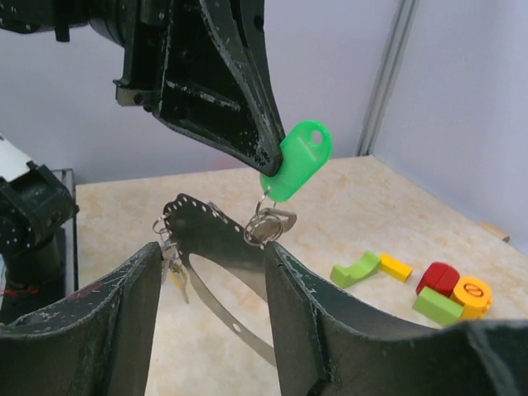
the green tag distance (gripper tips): 61 millimeters.
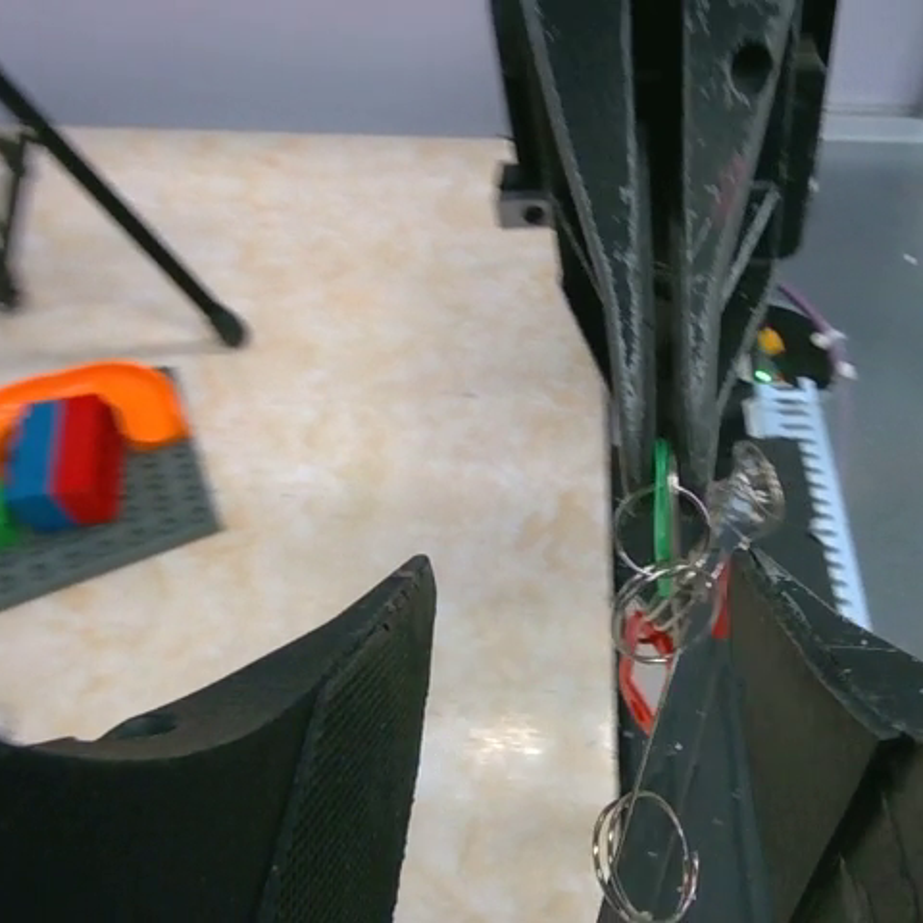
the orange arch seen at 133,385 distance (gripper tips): 416 millimeters.
